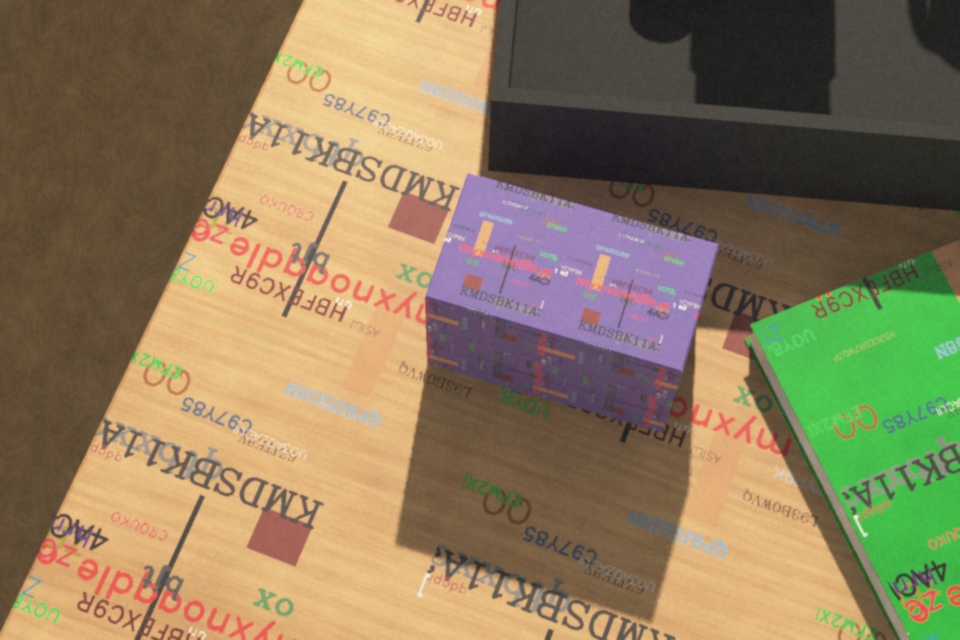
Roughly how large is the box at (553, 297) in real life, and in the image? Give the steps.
Physical size ≈ 11.5 cm
Edge pixels: (437, 264), (691, 338)
Apparent size = √((691 − 437)² + (338 − 264)²) = 265 px
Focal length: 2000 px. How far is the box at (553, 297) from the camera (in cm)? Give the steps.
Distance from the camera = focal length × physical size / apparent size = 2000 × 11.5 / 265 = 86.8 cm
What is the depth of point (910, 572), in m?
0.893
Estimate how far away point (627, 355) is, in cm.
85.9
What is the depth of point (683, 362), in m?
0.858
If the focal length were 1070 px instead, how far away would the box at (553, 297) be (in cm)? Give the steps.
Distance from the camera = focal length × physical size / apparent size = 1070 × 11.5 / 265 = 46.4 cm
